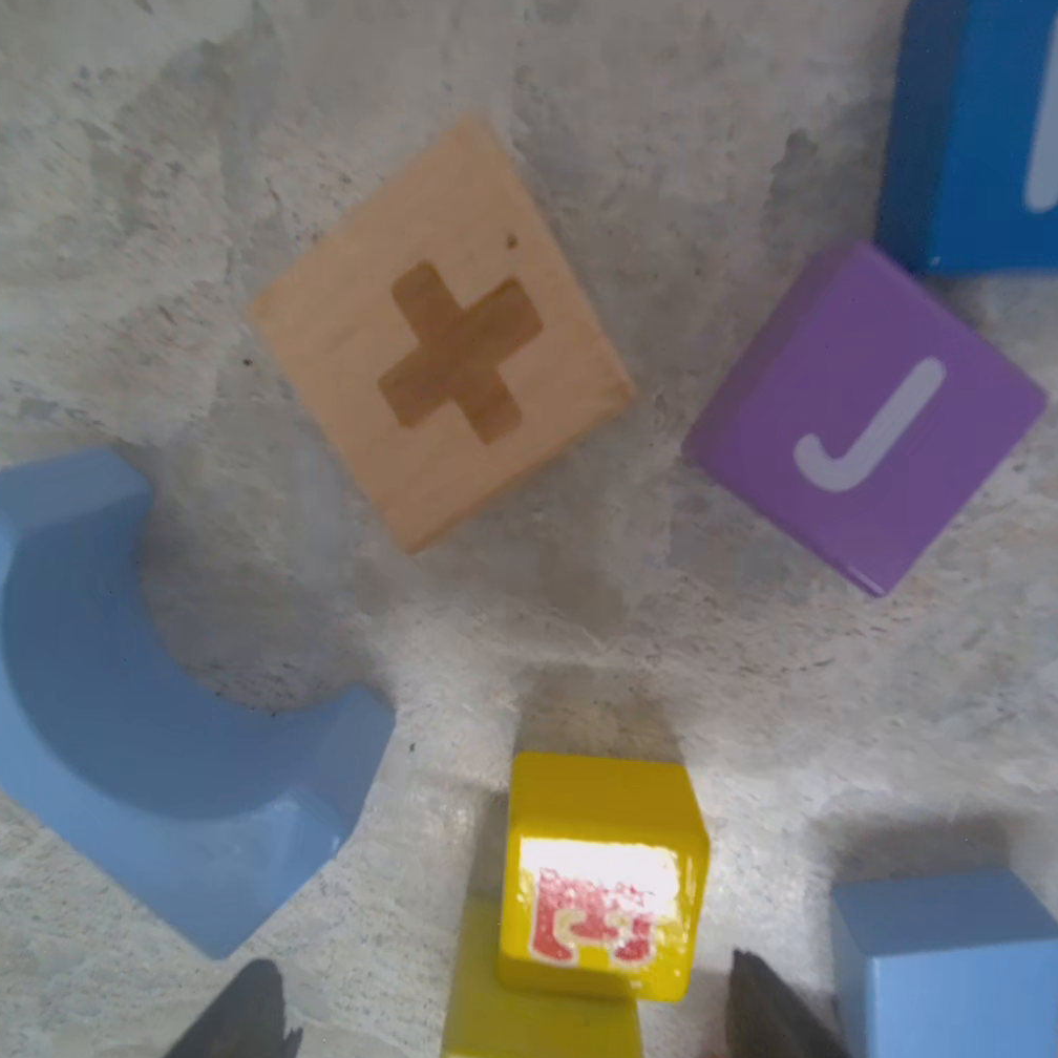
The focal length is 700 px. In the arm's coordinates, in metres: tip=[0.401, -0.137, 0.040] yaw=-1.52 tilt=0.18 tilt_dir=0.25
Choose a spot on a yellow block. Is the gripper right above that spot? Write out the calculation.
Yellow block: pixel (543, 1057)
Where the gripper would land: (511, 930)
Gap right in the image ≈ 0.004 m
Gap up in the image ≈ -0.014 m
Image right, in the arm's axes = (cos(yaw), sin(yaw)) = (cos(-1.52), sin(-1.52)) = (0.051, -0.999)
Image up, in the arm's axes = (-sin(yaw), cos(yaw)) = (0.999, 0.051)
Move = gap right × image right + gap up × image up = 0.004 × (0.051, -0.999) + (-0.014) × (0.999, 0.051) = (-0.014, -0.005) m
Goal = tip + move = (0.401, -0.137) + (-0.014, -0.005) = (0.387, -0.142) m
Distance to move = √((-0.014)² + (-0.005)²) = 0.015 m
Lined up (within 0.02 m)? 0.015 < 0.02, so yes
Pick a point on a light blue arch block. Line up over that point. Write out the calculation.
Light blue arch block: pixel (207, 795)
Where the gripper would land: (511, 930)
Gap right in the image ≈ -0.041 m
Gap up in the image ≈ 0.023 m
Image right, in the arm's axes = (cos(yaw), sin(yaw)) = (cos(-1.52), sin(-1.52)) = (0.051, -0.999)
Image up, in the arm's axes = (-sin(yaw), cos(yaw)) = (0.999, 0.051)
Move = gap right × image right + gap up × image up = -0.041 × (0.051, -0.999) + 0.023 × (0.999, 0.051) = (0.021, 0.042) m
Goal = tip + move = (0.401, -0.137) + (0.021, 0.042) = (0.422, -0.095) m
Distance to move = √(0.021² + 0.042²) = 0.047 m
Lined up to begin with (within 0.02 m)? 0.047 ≥ 0.02, so no
